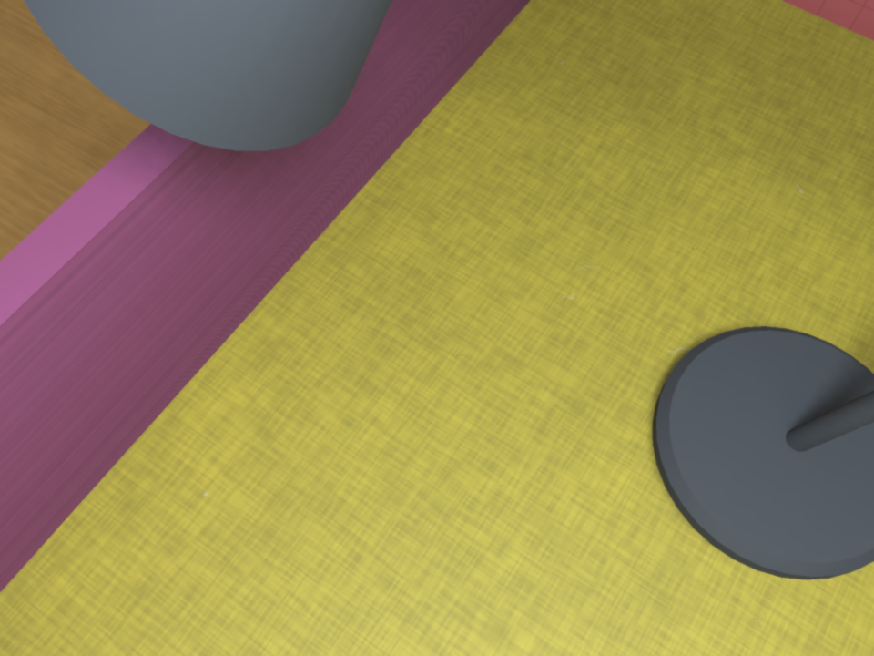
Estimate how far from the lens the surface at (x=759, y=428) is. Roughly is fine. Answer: 40 centimeters
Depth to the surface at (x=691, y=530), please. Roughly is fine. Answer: 39 centimeters
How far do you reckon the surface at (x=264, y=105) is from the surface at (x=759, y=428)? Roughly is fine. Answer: 30 centimeters
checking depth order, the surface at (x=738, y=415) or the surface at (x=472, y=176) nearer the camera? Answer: The surface at (x=738, y=415)
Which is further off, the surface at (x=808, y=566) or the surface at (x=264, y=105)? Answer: The surface at (x=808, y=566)
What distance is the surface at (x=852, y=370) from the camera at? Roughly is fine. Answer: 41 centimeters
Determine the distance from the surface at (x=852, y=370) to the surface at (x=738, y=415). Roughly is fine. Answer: 7 centimeters
